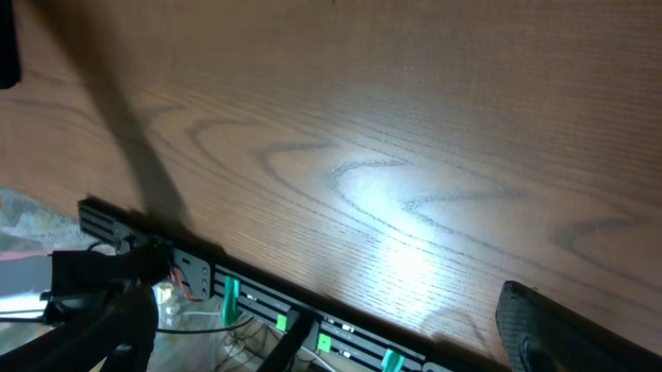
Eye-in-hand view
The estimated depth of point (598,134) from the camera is 28.9 cm.
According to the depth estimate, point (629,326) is 31.9 cm from the camera.
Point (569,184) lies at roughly 30.7 cm from the camera.
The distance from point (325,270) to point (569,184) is 27.8 cm.
